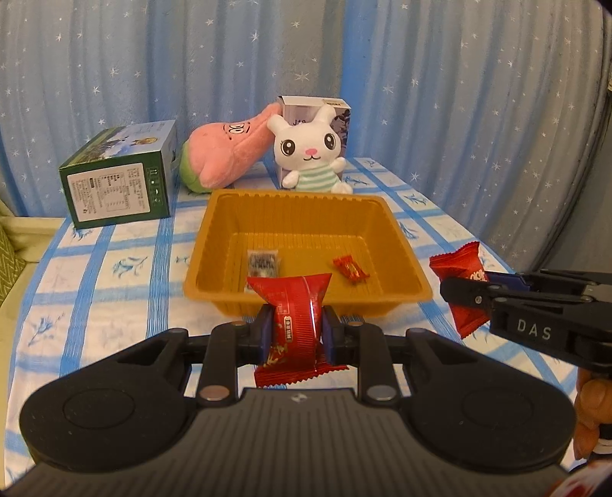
Operator: Which one is more in the foreground, the point at x=426, y=363 or the point at x=343, y=116?
Robot: The point at x=426, y=363 is in front.
Operator: Which is at less depth: the point at x=375, y=17 or the point at x=488, y=153?
Robot: Closer: the point at x=375, y=17
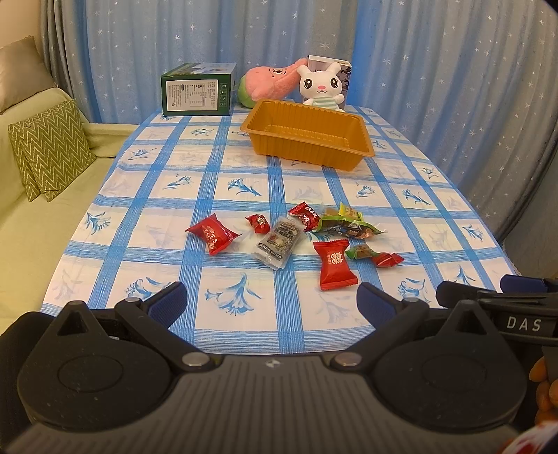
Operator: Which one is more in the foreground, the point at x=299, y=134 or the point at x=90, y=83?
Robot: The point at x=299, y=134 is in front.
Operator: Which is at less depth: the point at x=459, y=61 or the point at x=475, y=283?
Robot: Closer: the point at x=475, y=283
